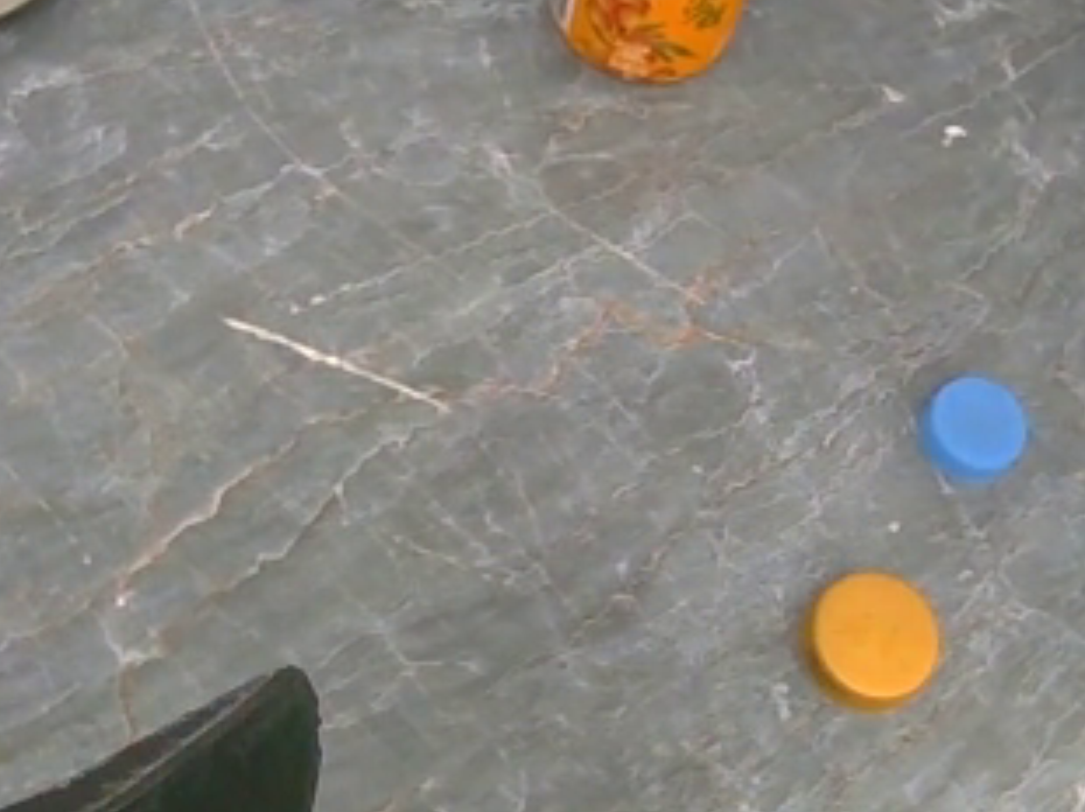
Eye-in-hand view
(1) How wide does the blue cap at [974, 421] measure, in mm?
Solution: I'd estimate 34 millimetres.
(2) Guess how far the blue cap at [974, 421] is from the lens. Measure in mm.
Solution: Looks like 428 millimetres.
